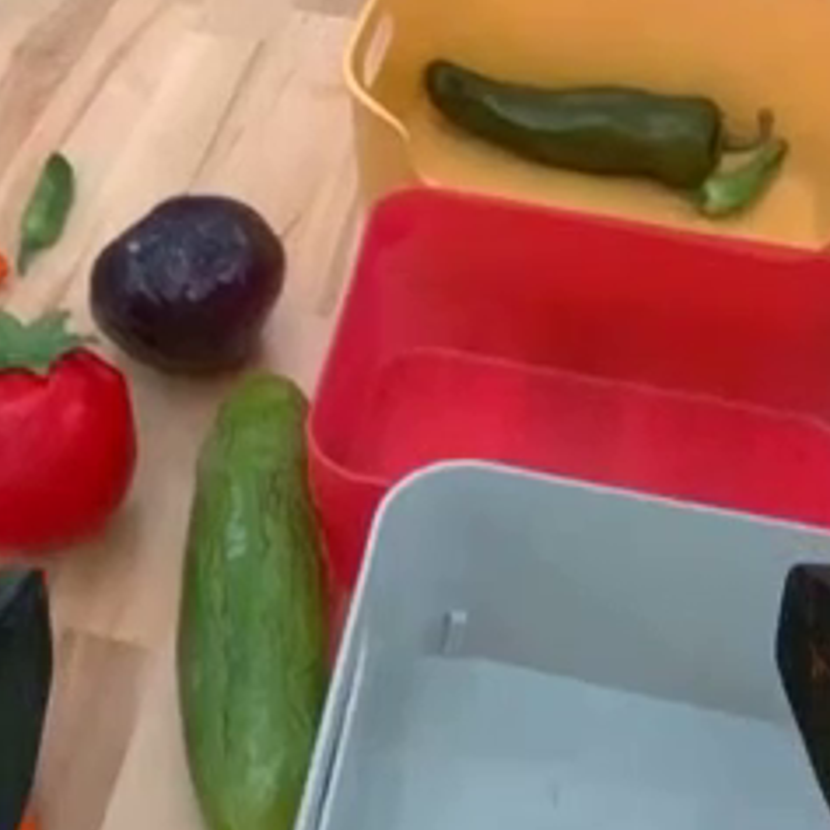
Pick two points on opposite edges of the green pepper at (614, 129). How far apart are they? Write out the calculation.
True span ≈ 12.8 cm
Edges: (428, 94), (728, 151)
Span in the image = sqrt((728 - 428)^2 + (151 - 94)^2) = 305 px
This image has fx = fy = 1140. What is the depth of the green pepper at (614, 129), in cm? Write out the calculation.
Distance = focal length * true span / span in the image = 1140 * 12.8 / 305 = 47.8 cm
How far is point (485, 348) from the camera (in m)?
0.410
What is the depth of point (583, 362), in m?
0.407
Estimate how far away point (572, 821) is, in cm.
30.1
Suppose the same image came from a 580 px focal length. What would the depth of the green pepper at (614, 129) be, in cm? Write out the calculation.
Distance = focal length * true span / span in the image = 580 * 12.8 / 305 = 24.3 cm
